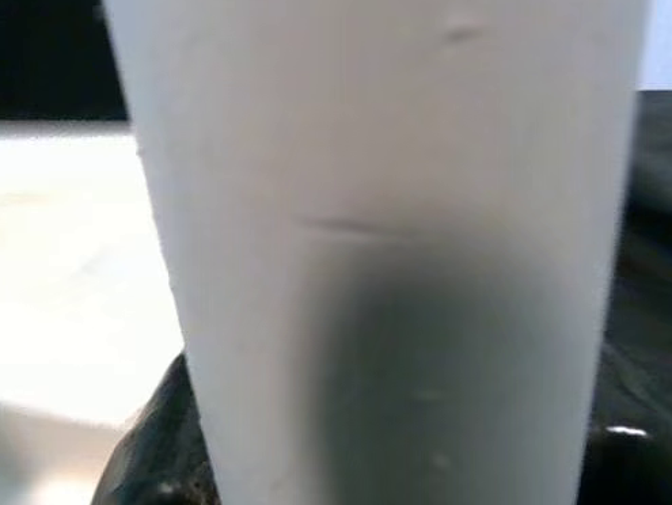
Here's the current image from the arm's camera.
From the surface at column 213, row 447 to the surface at column 622, row 417 it is 4.2 cm.
Measured in 3D, the distance from the surface at column 217, row 471 to the surface at column 439, row 69 is 4.3 cm.
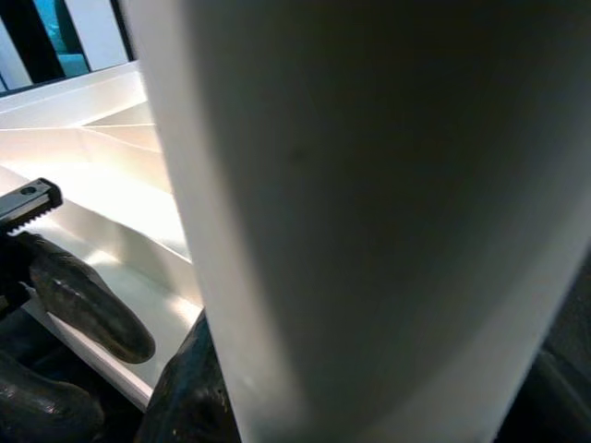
From the surface at column 502, row 334 to the surface at column 278, row 388 it is 3.5 cm.
Measured in 3D, the distance from the surface at column 78, row 336 to the surface at column 500, row 298 is 15.0 cm.
